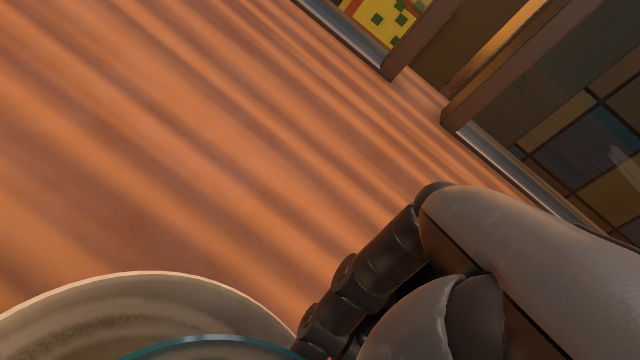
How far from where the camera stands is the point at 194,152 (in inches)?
13.11

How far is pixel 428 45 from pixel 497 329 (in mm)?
1847

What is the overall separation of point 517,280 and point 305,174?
12.80 inches

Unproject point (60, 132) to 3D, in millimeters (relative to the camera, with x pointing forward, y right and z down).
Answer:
(277, -170, -31)

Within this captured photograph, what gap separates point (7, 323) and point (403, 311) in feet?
0.420

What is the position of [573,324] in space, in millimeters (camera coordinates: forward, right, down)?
(62, 37, 21)

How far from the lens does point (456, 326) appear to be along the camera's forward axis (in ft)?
0.265

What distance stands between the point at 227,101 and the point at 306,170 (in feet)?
0.322

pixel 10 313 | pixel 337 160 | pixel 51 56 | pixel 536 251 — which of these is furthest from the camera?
pixel 337 160

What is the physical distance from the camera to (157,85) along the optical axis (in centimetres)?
35.6

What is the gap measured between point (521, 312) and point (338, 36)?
0.616m

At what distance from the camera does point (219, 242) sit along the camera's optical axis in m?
0.294

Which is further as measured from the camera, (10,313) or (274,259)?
(274,259)

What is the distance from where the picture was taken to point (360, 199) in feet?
1.382

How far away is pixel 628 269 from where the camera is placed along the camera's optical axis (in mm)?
67

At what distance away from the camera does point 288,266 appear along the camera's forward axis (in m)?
0.316

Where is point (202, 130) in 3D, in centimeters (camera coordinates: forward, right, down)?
(35.3, -9.8, -4.1)

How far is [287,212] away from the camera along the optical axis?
35.1 cm

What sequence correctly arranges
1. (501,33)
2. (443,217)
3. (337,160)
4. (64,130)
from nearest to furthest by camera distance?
(443,217) < (64,130) < (337,160) < (501,33)

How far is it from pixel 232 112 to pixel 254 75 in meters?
0.078

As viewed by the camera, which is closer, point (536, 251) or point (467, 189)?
point (536, 251)

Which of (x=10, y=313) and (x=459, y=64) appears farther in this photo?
(x=459, y=64)

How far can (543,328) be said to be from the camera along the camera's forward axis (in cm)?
6.5
